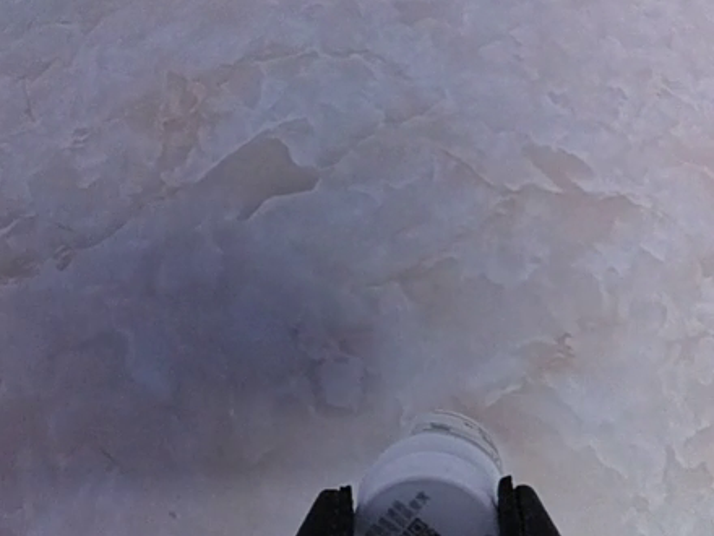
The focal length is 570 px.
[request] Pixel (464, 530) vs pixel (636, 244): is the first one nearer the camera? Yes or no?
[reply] Yes.
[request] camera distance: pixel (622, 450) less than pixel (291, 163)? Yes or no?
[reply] Yes.
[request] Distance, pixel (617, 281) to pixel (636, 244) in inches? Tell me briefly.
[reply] Between pixel (617, 281) and pixel (636, 244), the distance is 0.7 inches.
